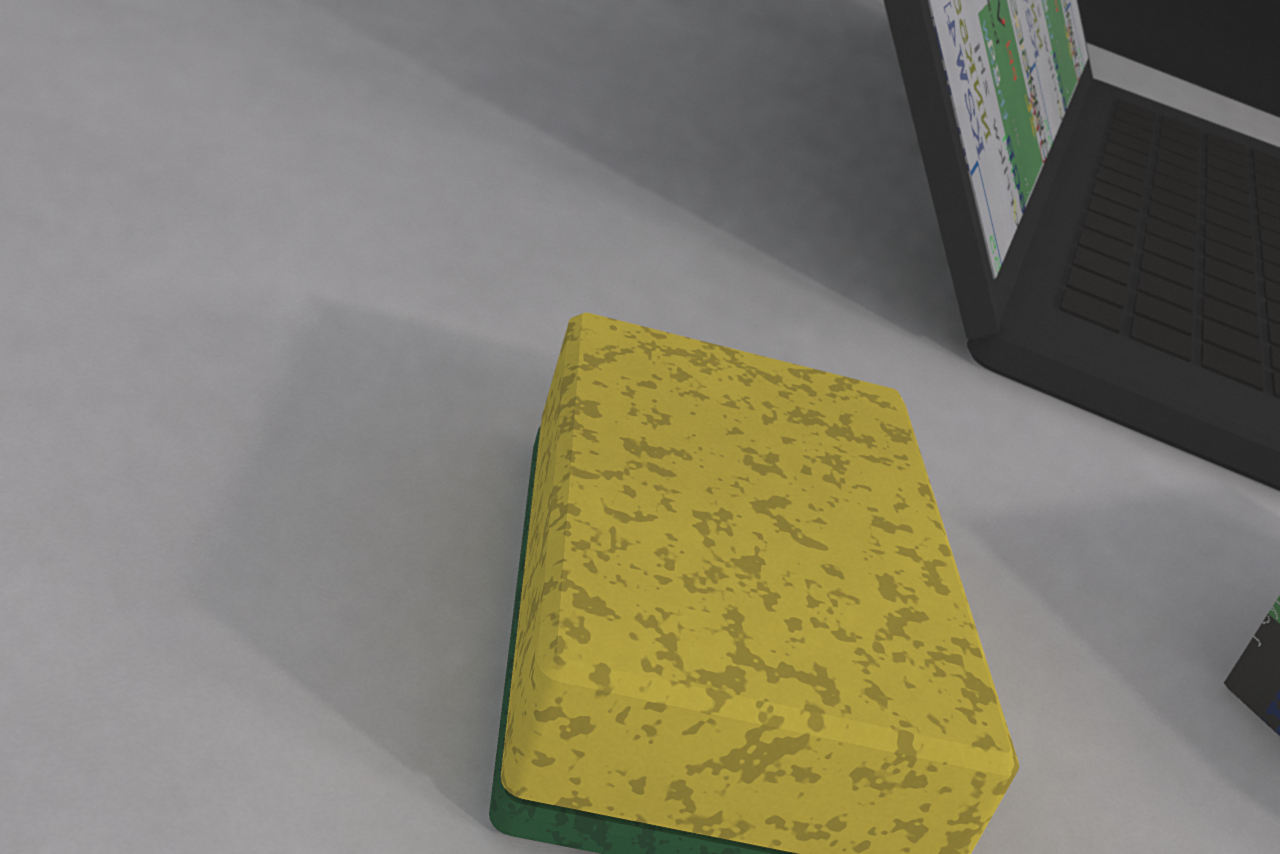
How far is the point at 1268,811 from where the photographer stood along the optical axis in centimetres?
23.7

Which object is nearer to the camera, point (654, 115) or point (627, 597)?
point (627, 597)

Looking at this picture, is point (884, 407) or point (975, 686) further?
point (884, 407)

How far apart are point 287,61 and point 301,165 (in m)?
0.071

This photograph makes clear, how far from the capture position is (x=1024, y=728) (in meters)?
0.238

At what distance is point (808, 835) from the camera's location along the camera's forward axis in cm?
18.7

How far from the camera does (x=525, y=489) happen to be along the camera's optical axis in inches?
10.13

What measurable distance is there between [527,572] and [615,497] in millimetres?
21

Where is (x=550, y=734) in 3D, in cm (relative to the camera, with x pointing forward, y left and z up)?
(17.8, 1.1, -3.8)

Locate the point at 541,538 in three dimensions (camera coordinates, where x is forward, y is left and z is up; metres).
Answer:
(0.208, 0.014, -0.016)

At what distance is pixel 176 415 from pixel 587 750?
0.109 metres

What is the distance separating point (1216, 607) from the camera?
28.9 centimetres

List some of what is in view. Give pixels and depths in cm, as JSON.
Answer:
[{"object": "sponge", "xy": [738, 617], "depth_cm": 19.1}]

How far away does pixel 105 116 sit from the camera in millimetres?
341

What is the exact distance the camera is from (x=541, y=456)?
9.57 inches

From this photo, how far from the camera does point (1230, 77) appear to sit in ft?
2.364

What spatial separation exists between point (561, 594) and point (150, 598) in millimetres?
65

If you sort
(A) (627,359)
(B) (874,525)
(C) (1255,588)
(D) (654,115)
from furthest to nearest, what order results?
(D) (654,115) → (C) (1255,588) → (A) (627,359) → (B) (874,525)
